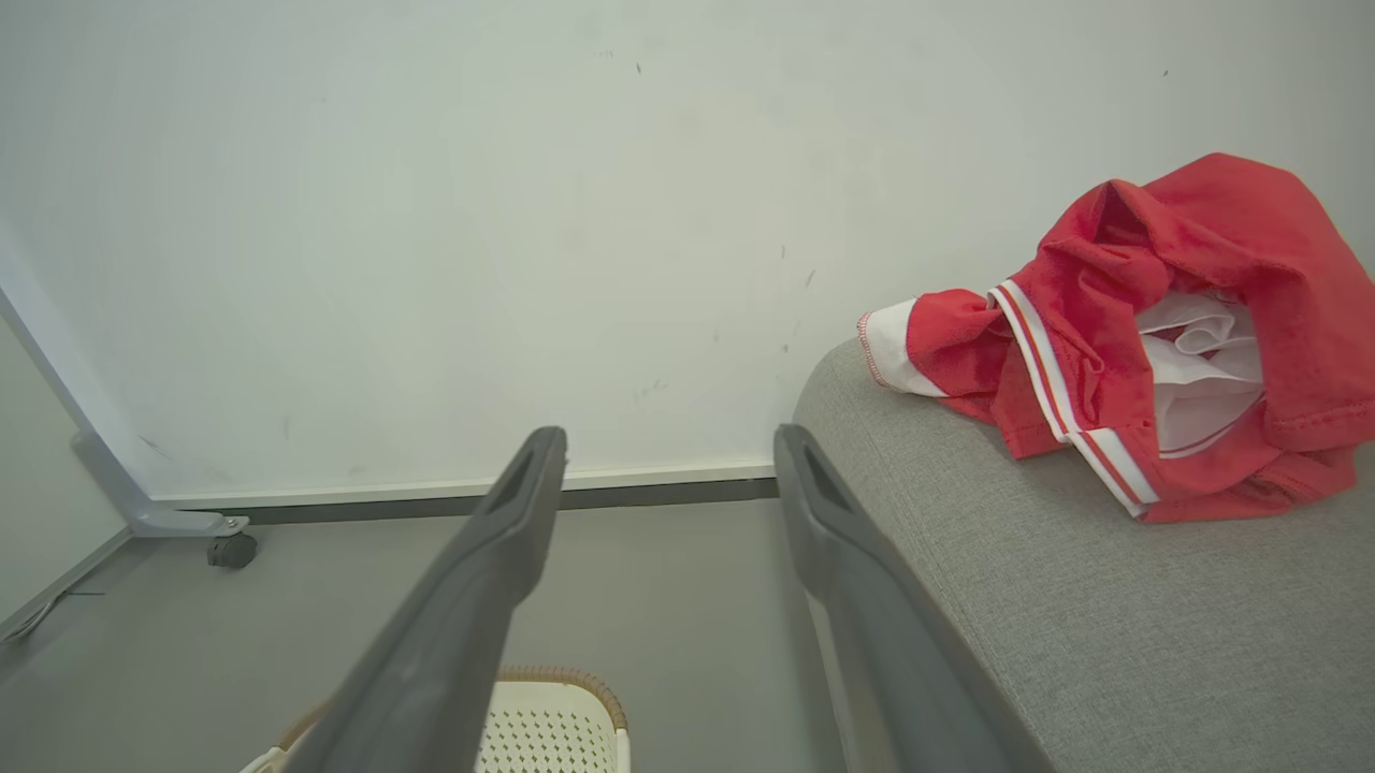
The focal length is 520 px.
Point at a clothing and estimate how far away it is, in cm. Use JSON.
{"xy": [1167, 350], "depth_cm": 26.1}
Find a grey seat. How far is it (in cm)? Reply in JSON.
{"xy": [1172, 640], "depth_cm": 20.9}
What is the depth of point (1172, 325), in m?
0.259
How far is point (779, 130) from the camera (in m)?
0.558
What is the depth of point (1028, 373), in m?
0.309
